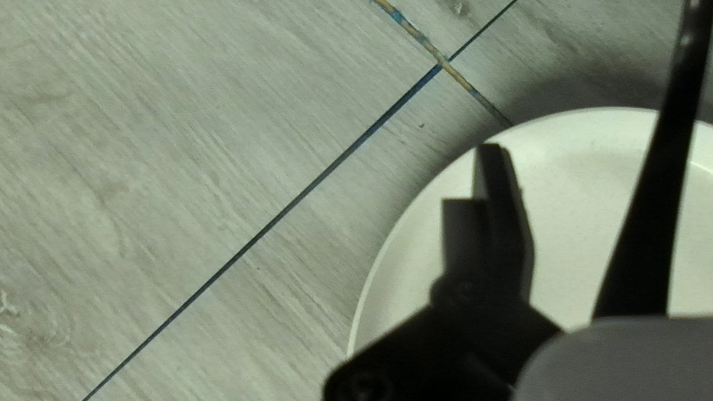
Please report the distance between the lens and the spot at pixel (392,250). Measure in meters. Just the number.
0.295
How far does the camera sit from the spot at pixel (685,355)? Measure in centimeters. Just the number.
7.5
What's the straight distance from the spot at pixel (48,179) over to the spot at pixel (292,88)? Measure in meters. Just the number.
0.121
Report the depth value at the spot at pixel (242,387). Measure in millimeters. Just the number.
307
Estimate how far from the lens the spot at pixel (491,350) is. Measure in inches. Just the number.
3.8
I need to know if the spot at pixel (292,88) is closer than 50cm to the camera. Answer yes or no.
Yes
